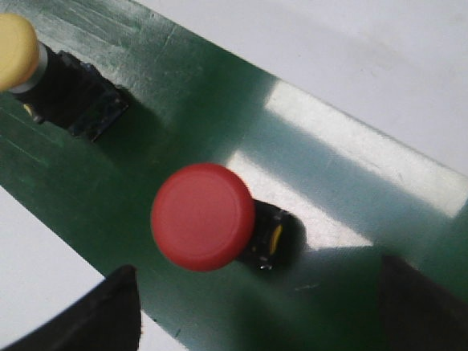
- Would the yellow cap at column 18, row 39 be in the half of this photo touching the neighbouring image if the neighbour went on the left?
- yes
- Suppose the gripper picks items starting from the bottom of the frame and working up. Which of the yellow cap at column 18, row 39 or the red button at column 204, row 208 does it pick second?
- the yellow cap
